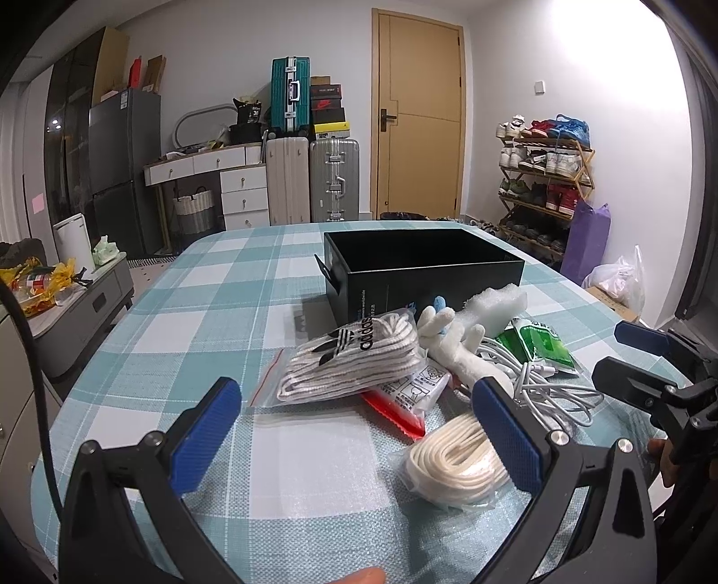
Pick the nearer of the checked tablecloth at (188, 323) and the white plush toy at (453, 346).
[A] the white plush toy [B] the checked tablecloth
A
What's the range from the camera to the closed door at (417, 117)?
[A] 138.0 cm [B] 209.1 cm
B
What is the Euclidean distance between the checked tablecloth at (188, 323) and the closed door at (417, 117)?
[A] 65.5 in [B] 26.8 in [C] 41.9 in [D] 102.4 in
D
